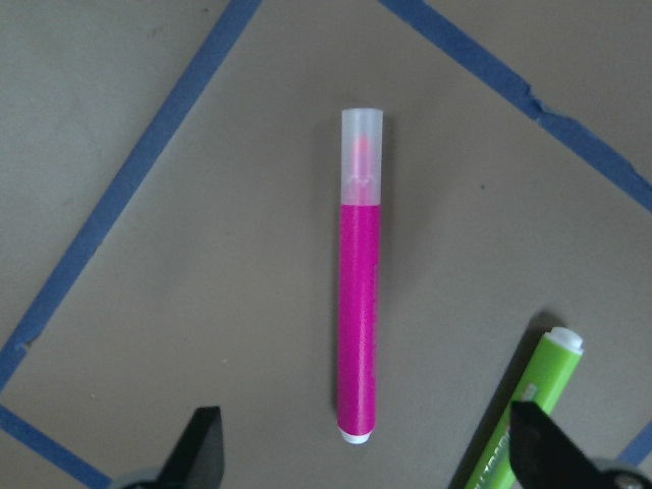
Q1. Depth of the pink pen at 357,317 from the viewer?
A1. From the look of it, the pink pen at 357,317 is 19 cm from the camera.

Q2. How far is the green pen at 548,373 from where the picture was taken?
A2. The range from the camera to the green pen at 548,373 is 18 cm.

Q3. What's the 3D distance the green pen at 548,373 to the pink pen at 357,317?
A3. The Euclidean distance from the green pen at 548,373 to the pink pen at 357,317 measures 8 cm.

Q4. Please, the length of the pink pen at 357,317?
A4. The overall length of the pink pen at 357,317 works out to 13 cm.

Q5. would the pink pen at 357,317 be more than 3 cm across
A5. no

